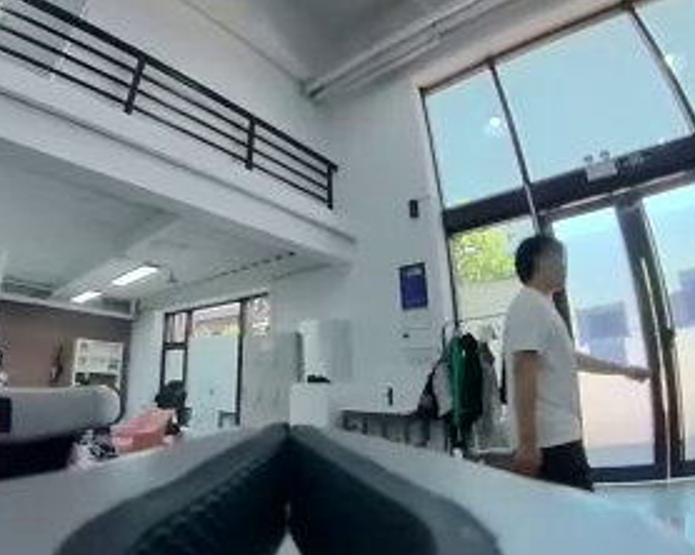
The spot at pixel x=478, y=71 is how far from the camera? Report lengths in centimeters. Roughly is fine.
398 cm
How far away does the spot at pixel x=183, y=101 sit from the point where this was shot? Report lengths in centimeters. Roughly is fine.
303 cm
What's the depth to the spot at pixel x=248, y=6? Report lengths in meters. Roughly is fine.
3.88 m
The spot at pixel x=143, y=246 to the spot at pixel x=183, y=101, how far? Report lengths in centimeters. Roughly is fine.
158 cm
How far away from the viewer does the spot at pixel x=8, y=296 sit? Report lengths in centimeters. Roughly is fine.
495 cm
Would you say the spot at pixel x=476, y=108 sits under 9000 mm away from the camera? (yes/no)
yes
